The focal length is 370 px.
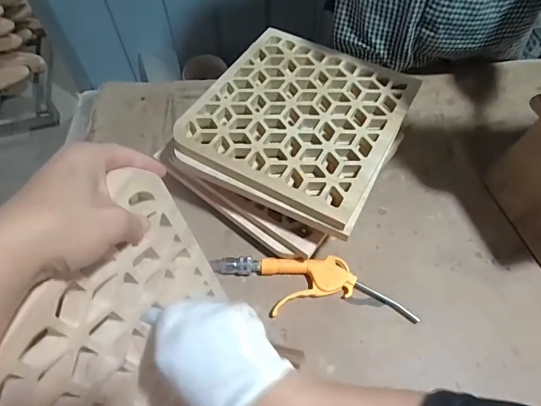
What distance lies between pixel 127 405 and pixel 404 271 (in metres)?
0.406

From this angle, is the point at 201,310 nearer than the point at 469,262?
Yes

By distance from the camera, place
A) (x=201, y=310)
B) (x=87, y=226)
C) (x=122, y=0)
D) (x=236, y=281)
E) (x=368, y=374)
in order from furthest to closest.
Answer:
(x=122, y=0) > (x=236, y=281) > (x=368, y=374) > (x=201, y=310) > (x=87, y=226)

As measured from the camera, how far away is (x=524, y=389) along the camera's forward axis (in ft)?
1.587

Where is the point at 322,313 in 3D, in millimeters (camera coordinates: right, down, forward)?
(72, 154, 516)

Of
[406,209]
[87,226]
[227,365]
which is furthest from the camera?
[406,209]

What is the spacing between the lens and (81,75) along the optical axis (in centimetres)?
197.9

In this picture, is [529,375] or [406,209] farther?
[406,209]

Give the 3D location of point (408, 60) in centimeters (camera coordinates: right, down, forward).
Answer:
(28.5, -29.5, 76.9)

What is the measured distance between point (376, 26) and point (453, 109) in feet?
0.755

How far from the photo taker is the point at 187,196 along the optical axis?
0.614 metres

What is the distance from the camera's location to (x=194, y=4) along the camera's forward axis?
1.741 metres

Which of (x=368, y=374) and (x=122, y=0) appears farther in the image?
(x=122, y=0)

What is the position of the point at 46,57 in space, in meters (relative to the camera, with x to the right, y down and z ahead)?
(-1.290, -0.839, 2.143)

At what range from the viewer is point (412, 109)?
0.754 meters

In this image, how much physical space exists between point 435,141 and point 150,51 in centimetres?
164.0

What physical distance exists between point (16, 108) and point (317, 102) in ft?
7.402

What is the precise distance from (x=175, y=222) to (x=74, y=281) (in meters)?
0.113

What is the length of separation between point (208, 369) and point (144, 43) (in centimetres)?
193.8

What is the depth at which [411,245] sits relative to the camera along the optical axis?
1.912ft

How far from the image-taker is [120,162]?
26.9cm

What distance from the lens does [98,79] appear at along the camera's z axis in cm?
197.0

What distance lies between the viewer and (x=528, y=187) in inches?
22.27
